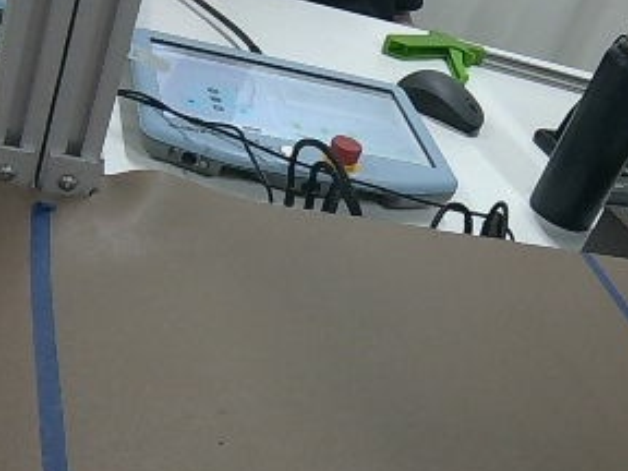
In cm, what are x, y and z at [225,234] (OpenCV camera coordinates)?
(-5.2, -0.1, 60.6)

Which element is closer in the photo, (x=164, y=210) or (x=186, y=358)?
(x=186, y=358)

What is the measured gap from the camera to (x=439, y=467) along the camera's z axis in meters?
0.497

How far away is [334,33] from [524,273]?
663 millimetres

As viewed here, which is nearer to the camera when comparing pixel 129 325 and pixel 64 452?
pixel 64 452

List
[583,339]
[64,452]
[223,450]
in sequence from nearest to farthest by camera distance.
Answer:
[64,452]
[223,450]
[583,339]

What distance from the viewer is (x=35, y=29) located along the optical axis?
1.707 feet

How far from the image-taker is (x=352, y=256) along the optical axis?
0.636 meters

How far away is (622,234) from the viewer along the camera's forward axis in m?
0.922

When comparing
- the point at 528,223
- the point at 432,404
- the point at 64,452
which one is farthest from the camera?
the point at 528,223

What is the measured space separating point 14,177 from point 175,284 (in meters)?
0.107

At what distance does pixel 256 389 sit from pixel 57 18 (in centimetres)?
21.1

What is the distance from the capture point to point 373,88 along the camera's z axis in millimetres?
1081

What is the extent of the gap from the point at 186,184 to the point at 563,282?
0.271m

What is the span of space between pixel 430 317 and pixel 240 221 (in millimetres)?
130

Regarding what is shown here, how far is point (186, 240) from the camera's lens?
1.926 feet

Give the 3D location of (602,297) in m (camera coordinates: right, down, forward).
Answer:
(0.204, 0.044, 0.704)

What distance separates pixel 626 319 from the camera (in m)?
0.688

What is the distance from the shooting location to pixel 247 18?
1.215 m

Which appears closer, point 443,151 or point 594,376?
point 594,376

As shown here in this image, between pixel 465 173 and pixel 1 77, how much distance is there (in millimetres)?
616

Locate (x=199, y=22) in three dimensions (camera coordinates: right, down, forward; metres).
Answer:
(-0.128, -0.238, 1.151)

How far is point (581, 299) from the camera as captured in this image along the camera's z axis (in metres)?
0.689
